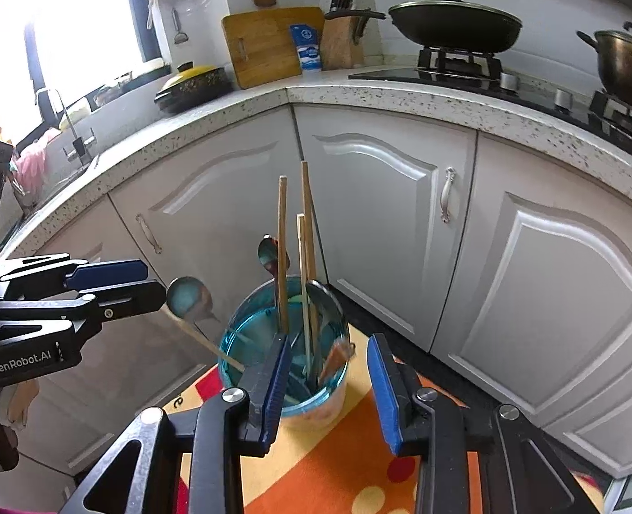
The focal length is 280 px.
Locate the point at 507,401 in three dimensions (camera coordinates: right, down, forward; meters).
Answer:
(0.520, 0.387, 0.546)

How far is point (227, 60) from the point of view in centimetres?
70.7

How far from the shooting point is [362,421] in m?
0.272

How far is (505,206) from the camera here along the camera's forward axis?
35.5 centimetres

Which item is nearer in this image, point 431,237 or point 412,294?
point 431,237

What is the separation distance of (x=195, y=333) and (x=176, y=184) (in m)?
0.417

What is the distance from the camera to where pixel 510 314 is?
1.451 feet

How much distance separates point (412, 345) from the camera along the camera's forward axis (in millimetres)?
817

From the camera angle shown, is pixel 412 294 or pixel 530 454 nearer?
pixel 530 454

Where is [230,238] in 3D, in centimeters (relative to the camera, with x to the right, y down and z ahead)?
(-21.7, -4.8, 67.9)

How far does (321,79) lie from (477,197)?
0.445m

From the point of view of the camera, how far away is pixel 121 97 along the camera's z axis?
0.701 metres

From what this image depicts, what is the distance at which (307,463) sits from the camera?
24.3 cm

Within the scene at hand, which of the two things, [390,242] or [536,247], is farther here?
[390,242]

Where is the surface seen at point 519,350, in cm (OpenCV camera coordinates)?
(44.1, 19.7, 45.7)

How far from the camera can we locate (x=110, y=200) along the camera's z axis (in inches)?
16.94

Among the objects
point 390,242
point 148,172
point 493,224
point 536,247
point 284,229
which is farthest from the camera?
point 390,242

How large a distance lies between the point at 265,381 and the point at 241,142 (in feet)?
1.966

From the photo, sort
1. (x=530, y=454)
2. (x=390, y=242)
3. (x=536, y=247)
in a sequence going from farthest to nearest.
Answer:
(x=390, y=242)
(x=536, y=247)
(x=530, y=454)

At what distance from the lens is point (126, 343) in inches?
22.39

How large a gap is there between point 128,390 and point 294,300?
72.5 cm

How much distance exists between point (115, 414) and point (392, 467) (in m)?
0.850

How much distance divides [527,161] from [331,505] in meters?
0.489
